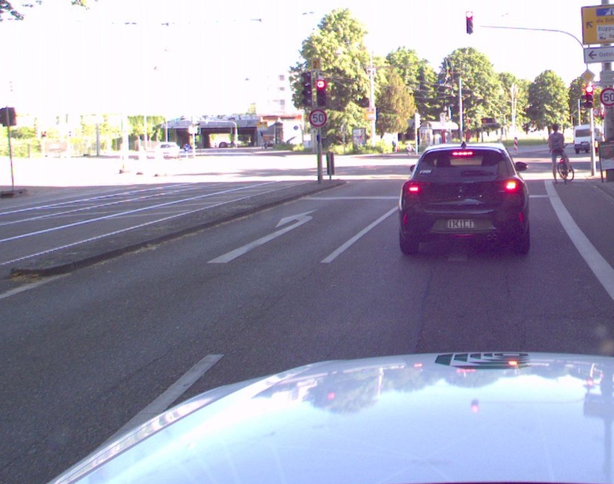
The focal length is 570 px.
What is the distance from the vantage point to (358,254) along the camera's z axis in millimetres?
7637

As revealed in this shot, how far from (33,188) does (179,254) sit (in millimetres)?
19247

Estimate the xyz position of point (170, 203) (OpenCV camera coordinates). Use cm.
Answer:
(-308, -102, 1553)

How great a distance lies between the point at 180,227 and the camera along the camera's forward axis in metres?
10.3

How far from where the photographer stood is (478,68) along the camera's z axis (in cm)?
6866

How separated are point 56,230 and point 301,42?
2089 inches

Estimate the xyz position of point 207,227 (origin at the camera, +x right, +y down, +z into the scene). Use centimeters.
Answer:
(-155, -30, 1082)

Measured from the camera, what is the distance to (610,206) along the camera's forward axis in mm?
10477

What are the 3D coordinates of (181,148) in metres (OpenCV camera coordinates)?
(-9.80, -7.91, 52.08)

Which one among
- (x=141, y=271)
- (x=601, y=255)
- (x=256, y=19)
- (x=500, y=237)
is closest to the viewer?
(x=601, y=255)

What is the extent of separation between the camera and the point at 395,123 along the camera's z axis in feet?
204

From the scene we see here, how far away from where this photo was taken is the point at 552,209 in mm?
10576

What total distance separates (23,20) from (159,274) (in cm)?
2109

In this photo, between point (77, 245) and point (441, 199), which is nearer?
point (441, 199)

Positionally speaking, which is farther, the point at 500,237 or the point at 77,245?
the point at 77,245

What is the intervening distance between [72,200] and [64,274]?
11.3 m

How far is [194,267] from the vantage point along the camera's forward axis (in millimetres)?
7583

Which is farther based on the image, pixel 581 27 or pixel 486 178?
pixel 581 27

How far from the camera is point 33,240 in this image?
1075cm

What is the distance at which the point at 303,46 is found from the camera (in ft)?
191

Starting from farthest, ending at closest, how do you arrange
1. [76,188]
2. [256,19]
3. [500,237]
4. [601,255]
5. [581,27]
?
[76,188] → [256,19] → [581,27] → [500,237] → [601,255]

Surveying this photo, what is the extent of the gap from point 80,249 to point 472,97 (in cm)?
7125

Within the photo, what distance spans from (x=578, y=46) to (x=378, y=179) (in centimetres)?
843
